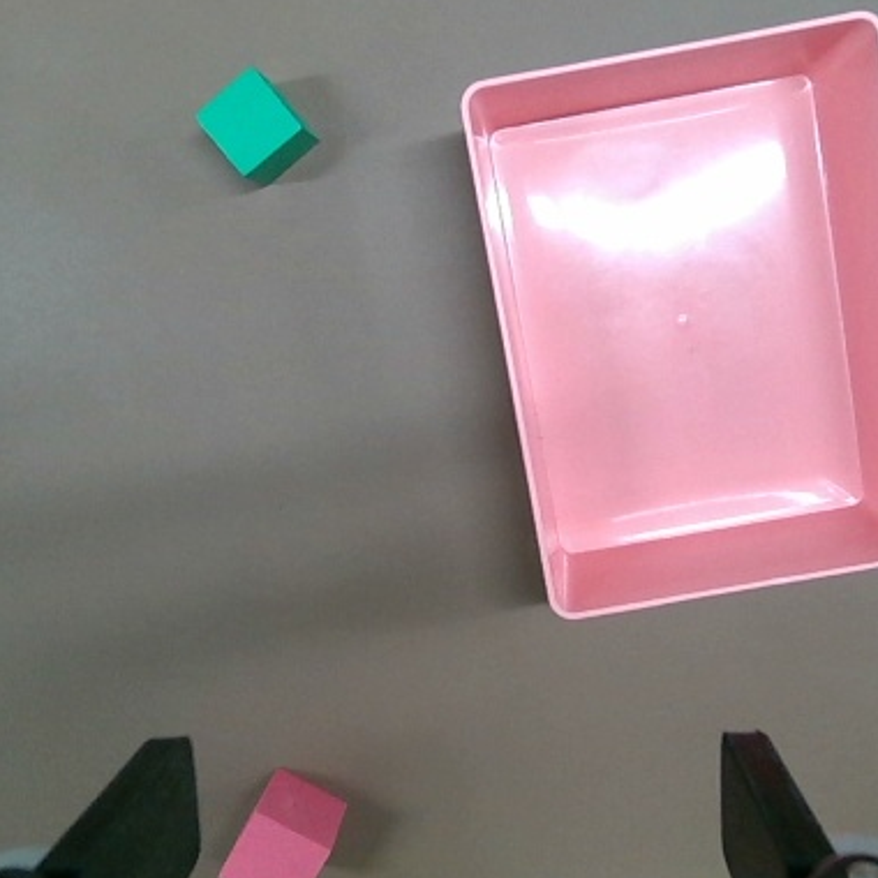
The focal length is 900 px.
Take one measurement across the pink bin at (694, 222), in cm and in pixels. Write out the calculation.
Actual span ≈ 32.4 cm
Opposite edges: (669, 48), (763, 583)
Apparent span = √((763 − 669)² + (583 − 48)²) = 543 px
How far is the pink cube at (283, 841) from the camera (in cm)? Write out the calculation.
Actual span ≈ 6.1 cm
Opposite edges: (247, 821), (324, 863)
Apparent span = √((324 − 247)² + (863 − 821)²) = 88 px
Depth = focal length × actual span / apparent span = 900 × 6.1 / 88 = 62.4 cm
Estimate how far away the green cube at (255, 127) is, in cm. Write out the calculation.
Actual span ≈ 5.9 cm
Opposite edges: (224, 91), (288, 166)
Apparent span = √((288 − 224)² + (166 − 91)²) = 99 px
Depth = focal length × actual span / apparent span = 900 × 5.9 / 99 = 53.6 cm
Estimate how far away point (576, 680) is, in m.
0.658
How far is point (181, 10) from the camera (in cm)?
59.1
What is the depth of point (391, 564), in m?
0.647
